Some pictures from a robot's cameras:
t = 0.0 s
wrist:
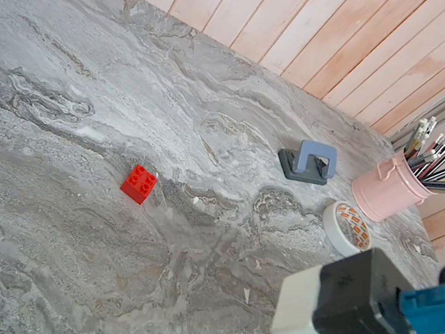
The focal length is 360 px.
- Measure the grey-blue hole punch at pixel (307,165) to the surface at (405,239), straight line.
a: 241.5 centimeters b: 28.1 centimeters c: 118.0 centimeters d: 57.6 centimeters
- b: 28.1 centimeters
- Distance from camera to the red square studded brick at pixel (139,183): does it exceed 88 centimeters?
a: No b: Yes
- a: No
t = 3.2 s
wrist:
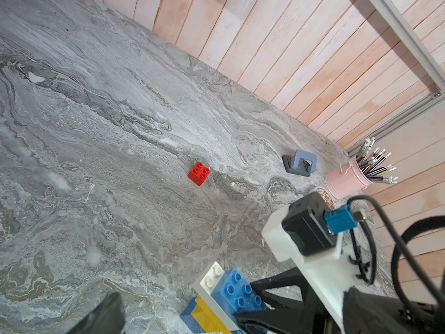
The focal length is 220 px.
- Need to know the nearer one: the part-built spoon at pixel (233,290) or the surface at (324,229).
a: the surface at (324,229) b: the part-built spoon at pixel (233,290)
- a: the surface at (324,229)
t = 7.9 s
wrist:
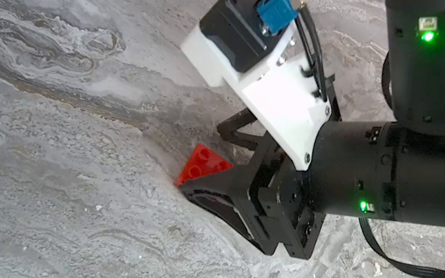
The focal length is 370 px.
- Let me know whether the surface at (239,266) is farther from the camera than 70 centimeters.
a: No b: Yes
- a: No
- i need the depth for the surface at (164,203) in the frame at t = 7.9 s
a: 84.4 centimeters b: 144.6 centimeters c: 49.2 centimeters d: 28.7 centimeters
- d: 28.7 centimeters
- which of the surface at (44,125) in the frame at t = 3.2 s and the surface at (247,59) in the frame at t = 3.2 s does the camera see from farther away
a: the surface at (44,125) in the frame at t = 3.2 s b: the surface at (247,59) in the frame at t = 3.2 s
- b: the surface at (247,59) in the frame at t = 3.2 s
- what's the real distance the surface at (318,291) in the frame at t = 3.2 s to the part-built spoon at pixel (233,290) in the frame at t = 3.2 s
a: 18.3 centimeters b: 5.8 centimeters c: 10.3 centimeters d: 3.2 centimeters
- c: 10.3 centimeters
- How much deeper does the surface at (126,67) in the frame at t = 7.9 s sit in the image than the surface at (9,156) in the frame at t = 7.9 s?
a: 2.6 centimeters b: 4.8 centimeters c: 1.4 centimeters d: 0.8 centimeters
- b: 4.8 centimeters
